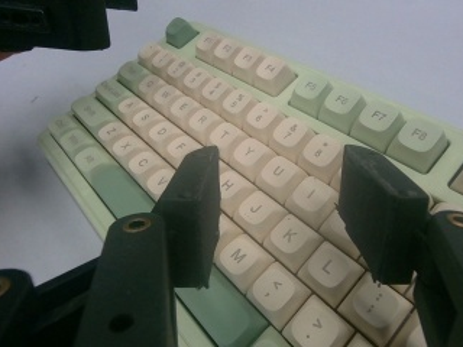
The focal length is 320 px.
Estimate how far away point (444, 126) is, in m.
0.137
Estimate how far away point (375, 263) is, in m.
0.080
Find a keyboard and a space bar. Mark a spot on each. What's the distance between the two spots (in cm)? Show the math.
Keyboard: pixel (204, 90), depth ≈ 17.9 cm
Space bar: pixel (235, 323), depth ≈ 11.0 cm
Offset in the image plane ≈ 10.2 cm
Depth offset = 17.9 - 11.0 = 6.9 cm
Total distance = sqrt(offset in the image plane^2 + depth offset^2) = sqrt(10.2^2 + 6.9^2) = 12.3 cm
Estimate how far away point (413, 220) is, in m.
0.073
